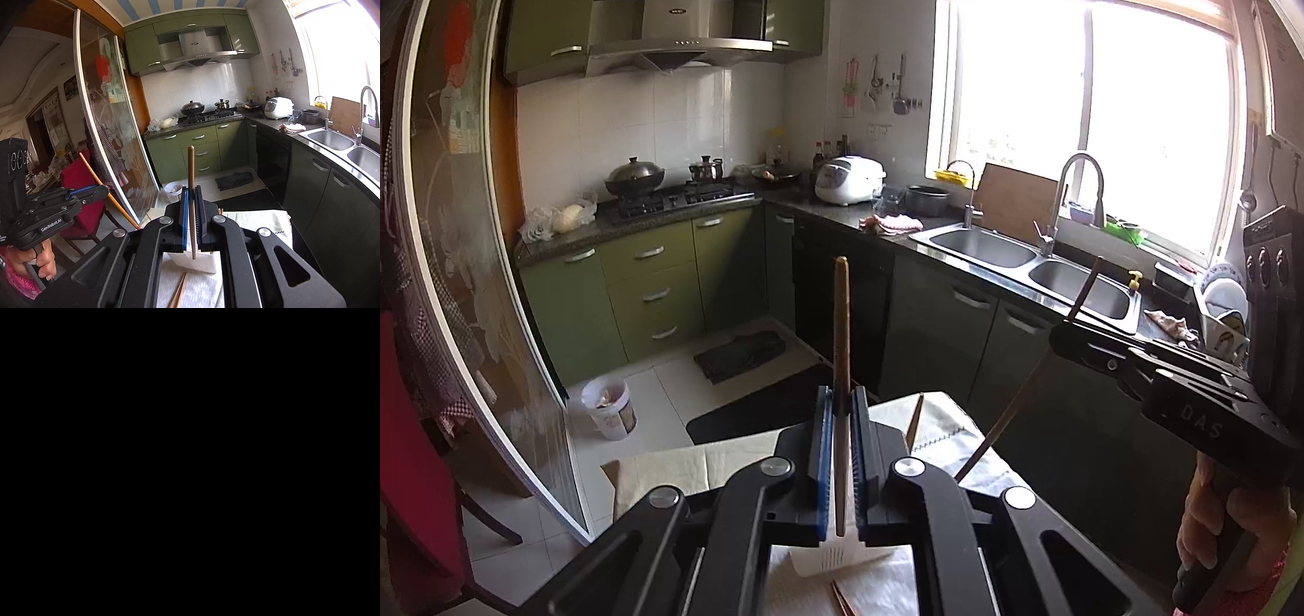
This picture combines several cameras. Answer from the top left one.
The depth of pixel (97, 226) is one hundred centimetres.
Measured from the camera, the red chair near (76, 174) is eighty-four centimetres away.
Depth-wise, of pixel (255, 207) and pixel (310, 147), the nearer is pixel (310, 147).
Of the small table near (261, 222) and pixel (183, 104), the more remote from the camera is pixel (183, 104).
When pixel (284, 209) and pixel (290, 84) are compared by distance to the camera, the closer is pixel (284, 209).
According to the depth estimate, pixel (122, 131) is one hundred twenty-six centimetres from the camera.
